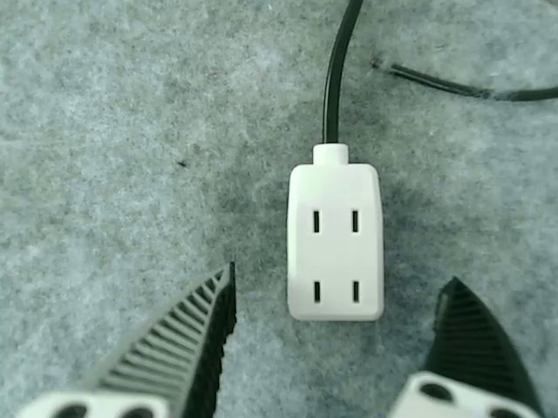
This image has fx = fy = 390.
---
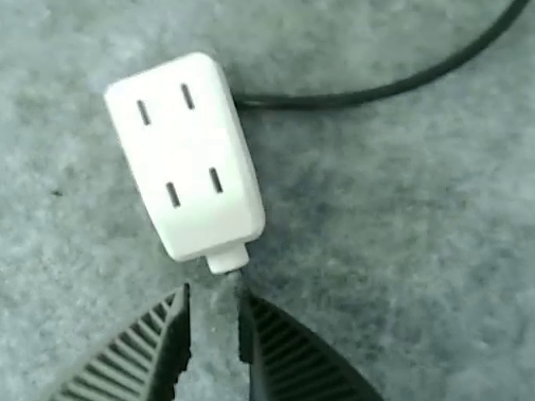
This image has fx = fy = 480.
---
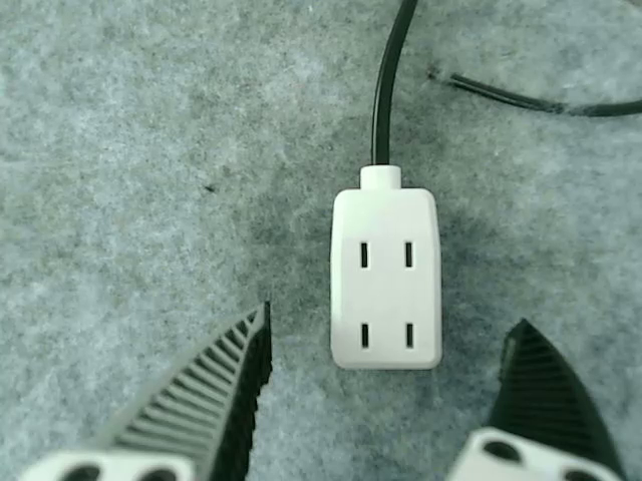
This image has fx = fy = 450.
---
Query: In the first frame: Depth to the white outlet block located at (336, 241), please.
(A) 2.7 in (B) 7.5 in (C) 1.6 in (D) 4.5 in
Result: D
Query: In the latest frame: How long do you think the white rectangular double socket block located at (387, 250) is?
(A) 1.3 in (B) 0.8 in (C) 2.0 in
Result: C
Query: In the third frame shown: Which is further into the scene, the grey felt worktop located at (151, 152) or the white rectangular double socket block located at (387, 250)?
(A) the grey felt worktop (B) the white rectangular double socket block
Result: A
